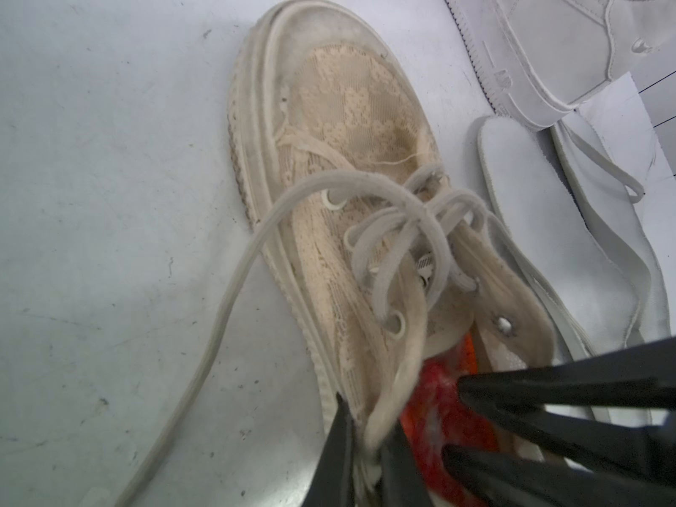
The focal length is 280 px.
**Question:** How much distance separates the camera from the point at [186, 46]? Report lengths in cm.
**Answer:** About 13.7 cm

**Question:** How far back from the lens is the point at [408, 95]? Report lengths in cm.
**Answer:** About 14.5 cm

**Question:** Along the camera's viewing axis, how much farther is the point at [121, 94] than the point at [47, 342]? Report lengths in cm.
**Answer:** About 2.3 cm

